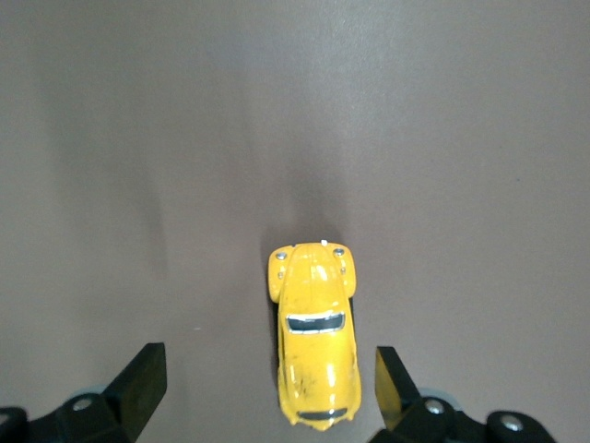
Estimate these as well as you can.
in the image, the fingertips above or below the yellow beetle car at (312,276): Below.
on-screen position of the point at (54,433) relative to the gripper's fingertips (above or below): Below.
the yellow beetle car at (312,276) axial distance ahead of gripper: 0.021m.
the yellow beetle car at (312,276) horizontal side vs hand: Right.
